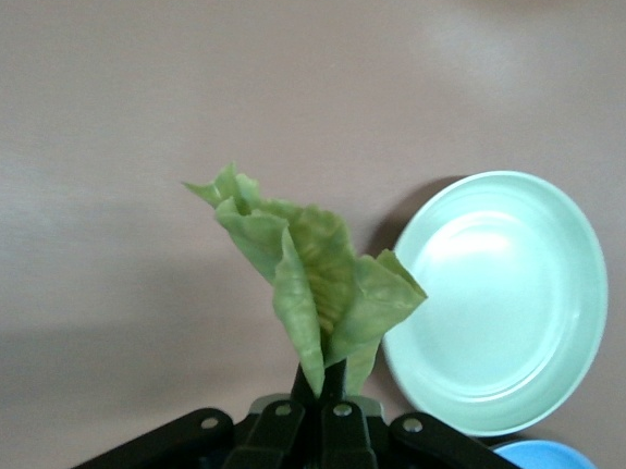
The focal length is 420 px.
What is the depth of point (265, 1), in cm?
28.5
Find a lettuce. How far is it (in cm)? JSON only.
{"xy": [340, 298], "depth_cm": 13.9}
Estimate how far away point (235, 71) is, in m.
0.28
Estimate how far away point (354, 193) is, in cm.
30.5
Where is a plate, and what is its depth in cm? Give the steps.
Pixel: (502, 249)
Edge pixels: (482, 436), (513, 172)
Size in pixels = sqrt((513 - 482)^2 + (436 - 172)^2) = 266 px
Actual size ≈ 20.0 cm
Depth = focal length * actual size / size in pixels = 420 * 20.0 / 266 = 31.6 cm
